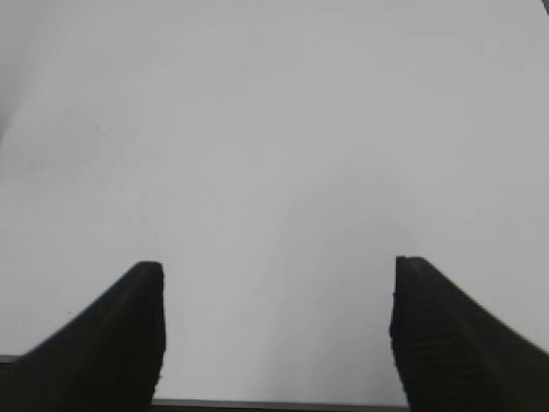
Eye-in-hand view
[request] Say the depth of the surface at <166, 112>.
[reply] ~0.442 metres
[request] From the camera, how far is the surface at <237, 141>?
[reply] ~0.423 metres
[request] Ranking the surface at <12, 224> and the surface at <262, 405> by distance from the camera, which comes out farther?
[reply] The surface at <12, 224>
